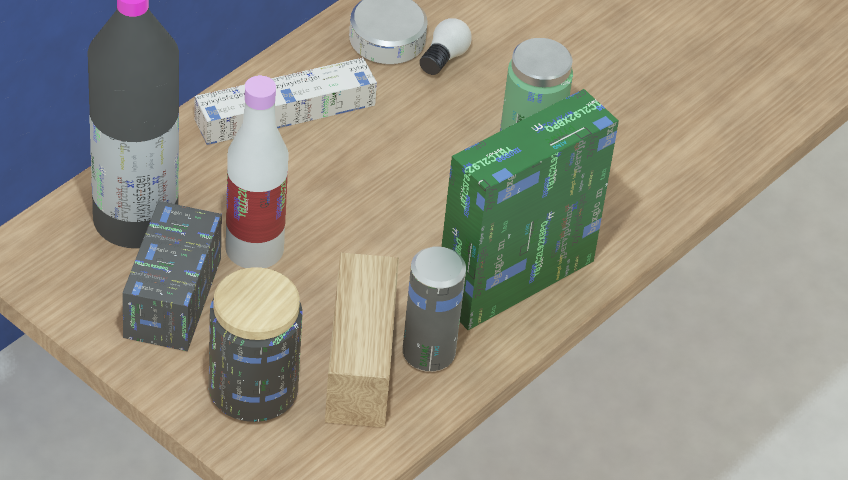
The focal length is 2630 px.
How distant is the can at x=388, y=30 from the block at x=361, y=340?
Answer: 1.6ft.
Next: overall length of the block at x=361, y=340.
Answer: 0.6ft.
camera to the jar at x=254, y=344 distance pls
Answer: 8.0ft.
